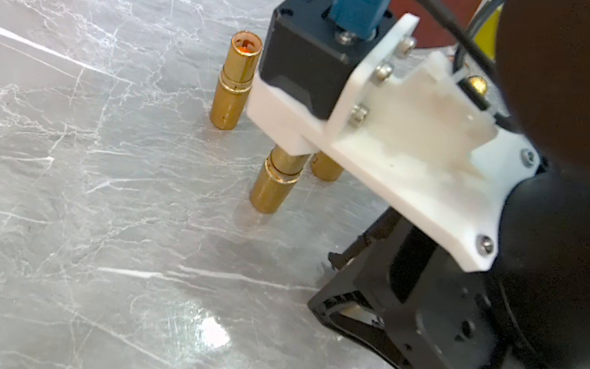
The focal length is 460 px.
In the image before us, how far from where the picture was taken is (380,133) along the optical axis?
0.519ft

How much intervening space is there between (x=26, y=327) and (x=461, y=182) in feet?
0.608

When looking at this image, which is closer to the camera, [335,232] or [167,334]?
[167,334]

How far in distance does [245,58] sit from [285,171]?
2.26 inches

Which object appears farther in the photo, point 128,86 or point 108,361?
point 128,86

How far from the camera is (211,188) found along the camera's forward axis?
254 mm

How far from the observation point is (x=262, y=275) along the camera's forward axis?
0.240 m

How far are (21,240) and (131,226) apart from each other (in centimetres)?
5.6

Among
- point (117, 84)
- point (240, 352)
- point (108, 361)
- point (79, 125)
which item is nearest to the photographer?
point (108, 361)

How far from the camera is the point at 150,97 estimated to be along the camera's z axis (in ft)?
0.882

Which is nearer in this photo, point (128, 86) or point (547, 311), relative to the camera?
point (547, 311)

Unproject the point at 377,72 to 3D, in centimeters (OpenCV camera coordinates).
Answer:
(2.4, -3.3, 15.3)

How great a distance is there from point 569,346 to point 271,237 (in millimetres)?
139

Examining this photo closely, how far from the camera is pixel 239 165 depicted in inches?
10.50

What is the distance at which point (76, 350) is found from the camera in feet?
0.628

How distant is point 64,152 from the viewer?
233mm

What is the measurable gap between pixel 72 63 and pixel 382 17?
19.3 centimetres

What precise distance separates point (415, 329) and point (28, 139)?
21.0 centimetres

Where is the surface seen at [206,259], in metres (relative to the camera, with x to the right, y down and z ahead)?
(-0.047, 0.037, 0.233)

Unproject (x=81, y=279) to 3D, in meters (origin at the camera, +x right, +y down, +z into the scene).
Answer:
(-0.104, 0.044, 0.206)

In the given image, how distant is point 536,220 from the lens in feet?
0.490

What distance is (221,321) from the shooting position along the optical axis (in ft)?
0.727

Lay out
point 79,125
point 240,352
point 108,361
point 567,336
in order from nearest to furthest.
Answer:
point 567,336, point 108,361, point 240,352, point 79,125
